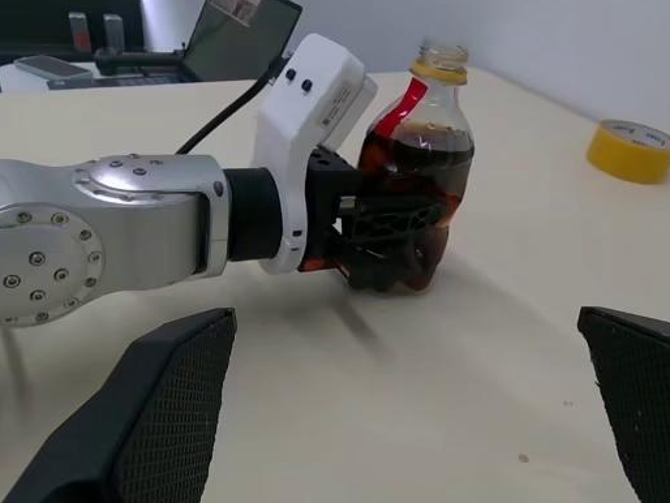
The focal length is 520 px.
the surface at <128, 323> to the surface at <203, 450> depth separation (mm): 208
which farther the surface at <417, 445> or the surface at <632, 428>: surface at <417, 445>
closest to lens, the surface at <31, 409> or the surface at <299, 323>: surface at <31, 409>
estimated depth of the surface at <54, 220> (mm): 198
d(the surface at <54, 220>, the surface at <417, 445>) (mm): 190
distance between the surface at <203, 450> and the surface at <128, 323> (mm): 229
